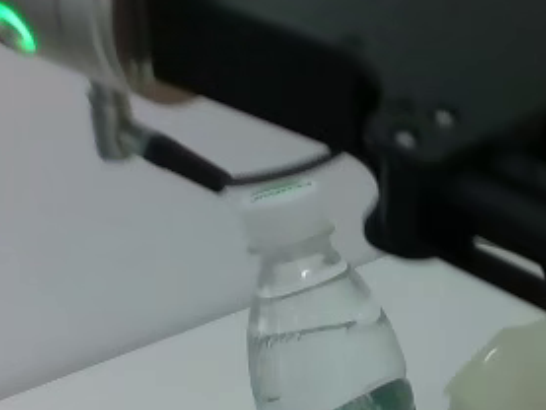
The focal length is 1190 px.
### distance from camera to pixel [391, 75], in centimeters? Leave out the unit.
25.5

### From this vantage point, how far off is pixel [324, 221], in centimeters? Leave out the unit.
44.3

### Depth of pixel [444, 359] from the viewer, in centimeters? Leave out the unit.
72.6

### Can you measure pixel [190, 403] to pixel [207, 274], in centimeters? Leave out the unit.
17.7

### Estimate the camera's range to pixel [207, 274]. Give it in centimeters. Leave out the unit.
93.4

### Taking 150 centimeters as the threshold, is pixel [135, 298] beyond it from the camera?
no

